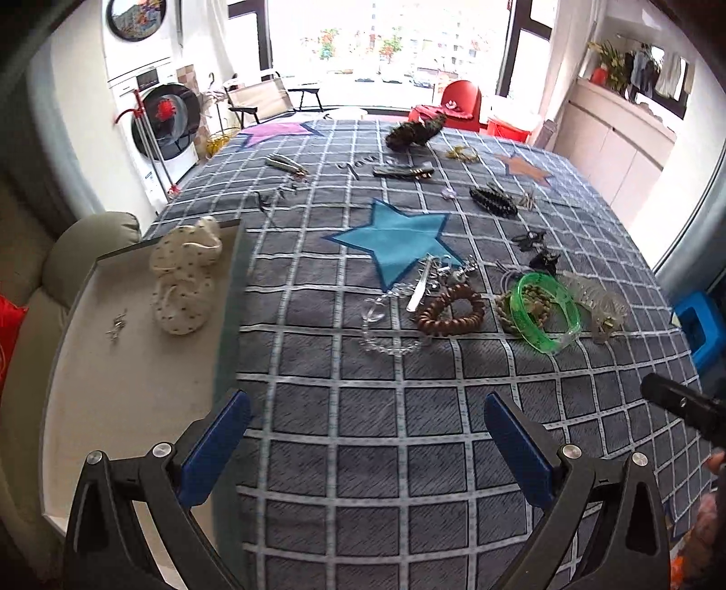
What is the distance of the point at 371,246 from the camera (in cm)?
25.8

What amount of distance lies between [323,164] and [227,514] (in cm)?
40.3

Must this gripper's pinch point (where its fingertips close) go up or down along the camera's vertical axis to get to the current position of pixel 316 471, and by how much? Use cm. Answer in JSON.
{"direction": "down", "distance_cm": 6.2}

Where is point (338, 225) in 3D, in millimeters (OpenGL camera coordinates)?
(-27, 86, -273)

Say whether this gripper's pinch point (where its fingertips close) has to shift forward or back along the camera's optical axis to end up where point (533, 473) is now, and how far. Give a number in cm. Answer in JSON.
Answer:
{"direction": "back", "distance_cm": 6.8}

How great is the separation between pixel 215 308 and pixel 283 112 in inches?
67.05

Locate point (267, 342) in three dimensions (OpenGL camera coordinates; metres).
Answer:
(-0.072, -0.023, -0.196)

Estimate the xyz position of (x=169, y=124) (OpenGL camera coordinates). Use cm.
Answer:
(-116.9, 111.2, -107.6)

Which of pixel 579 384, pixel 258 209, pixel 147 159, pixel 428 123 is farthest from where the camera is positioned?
pixel 147 159

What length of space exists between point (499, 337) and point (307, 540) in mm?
198

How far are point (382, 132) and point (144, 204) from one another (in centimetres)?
110.9

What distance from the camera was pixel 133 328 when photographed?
0.630 ft

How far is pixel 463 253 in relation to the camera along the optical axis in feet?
0.836

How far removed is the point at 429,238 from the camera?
0.872 ft

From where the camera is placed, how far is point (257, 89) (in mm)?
1185

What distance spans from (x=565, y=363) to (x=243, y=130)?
67.6 centimetres

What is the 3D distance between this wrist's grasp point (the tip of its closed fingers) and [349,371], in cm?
5.7

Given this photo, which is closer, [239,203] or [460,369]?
[460,369]

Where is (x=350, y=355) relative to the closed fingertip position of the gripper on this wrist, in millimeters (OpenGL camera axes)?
(-10, 4, -63)

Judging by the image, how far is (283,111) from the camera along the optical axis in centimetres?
134.1

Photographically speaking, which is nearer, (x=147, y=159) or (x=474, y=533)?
(x=474, y=533)

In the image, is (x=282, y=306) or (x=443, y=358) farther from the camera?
(x=282, y=306)

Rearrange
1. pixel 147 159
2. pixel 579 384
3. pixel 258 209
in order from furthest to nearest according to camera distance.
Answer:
pixel 147 159 → pixel 258 209 → pixel 579 384

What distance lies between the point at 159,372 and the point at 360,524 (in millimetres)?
180

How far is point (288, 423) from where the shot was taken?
16.4cm

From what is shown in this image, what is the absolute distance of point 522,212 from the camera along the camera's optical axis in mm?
308

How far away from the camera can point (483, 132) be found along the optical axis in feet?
5.115
